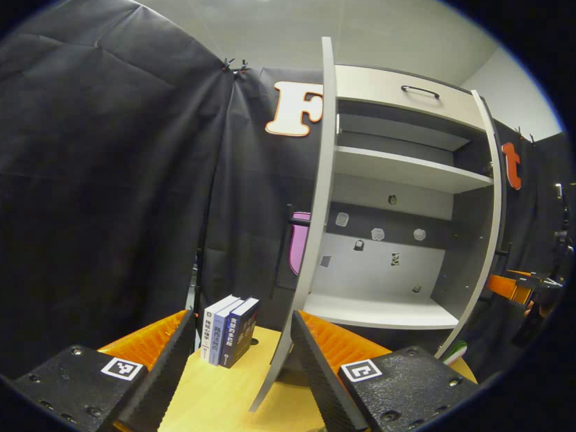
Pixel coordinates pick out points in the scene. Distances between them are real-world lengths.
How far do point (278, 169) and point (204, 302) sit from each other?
0.665m

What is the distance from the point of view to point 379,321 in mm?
452

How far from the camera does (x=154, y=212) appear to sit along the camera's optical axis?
0.564 metres

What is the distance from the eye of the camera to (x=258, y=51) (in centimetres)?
91.4

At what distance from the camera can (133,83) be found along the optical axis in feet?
1.227

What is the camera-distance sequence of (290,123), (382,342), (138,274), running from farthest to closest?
(290,123)
(382,342)
(138,274)

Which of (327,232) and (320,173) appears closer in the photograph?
(320,173)

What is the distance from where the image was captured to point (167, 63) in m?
0.468

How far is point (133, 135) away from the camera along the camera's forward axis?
43.4 cm

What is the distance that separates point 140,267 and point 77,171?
1.206 feet

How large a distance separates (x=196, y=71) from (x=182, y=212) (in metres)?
0.615

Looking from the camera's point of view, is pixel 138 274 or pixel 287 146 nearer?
pixel 138 274

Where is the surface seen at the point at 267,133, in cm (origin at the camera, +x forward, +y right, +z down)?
(80.8, -6.8, -36.6)

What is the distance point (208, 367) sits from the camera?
51.2 centimetres

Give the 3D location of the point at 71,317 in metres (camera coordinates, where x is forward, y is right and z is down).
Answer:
(0.278, -0.493, 0.284)

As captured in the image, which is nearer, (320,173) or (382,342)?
(320,173)

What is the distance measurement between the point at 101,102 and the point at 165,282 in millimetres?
663

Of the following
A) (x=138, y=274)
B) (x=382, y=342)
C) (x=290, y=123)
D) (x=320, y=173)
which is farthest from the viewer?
(x=290, y=123)

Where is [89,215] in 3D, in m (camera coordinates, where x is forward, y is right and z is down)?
(0.350, -0.439, -0.001)

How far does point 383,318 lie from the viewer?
469 mm

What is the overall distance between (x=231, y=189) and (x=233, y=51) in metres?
0.993

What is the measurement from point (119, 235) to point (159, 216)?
0.526 ft

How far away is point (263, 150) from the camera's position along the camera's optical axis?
81.2cm
